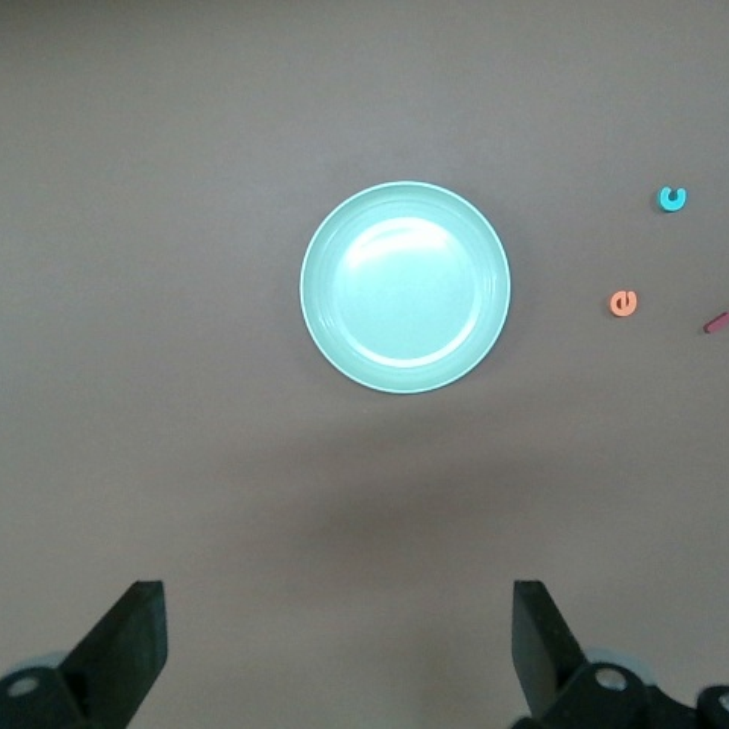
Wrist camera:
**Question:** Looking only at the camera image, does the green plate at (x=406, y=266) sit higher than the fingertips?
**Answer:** Yes.

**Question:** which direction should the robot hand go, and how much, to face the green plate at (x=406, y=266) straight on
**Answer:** To point right at the green plate at (x=406, y=266), I need to shift 3.6 cm to the right and 12.7 cm up.

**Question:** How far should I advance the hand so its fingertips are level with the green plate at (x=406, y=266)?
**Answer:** Ignoring sideways offset, the green plate at (x=406, y=266) is ahead of the fingertips along the tool axis by 41.6 cm.

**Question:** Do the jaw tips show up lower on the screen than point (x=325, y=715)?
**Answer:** No.

